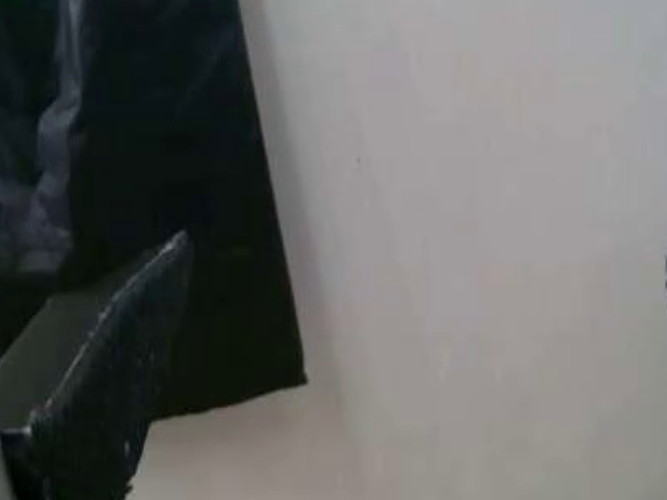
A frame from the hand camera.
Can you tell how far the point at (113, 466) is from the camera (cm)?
8.7 cm

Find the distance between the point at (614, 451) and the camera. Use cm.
58.0 cm

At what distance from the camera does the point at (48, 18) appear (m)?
0.447 m

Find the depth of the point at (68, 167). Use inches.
18.6 in

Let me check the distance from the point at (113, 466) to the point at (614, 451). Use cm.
62.1 cm

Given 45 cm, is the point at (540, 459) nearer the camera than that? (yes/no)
no

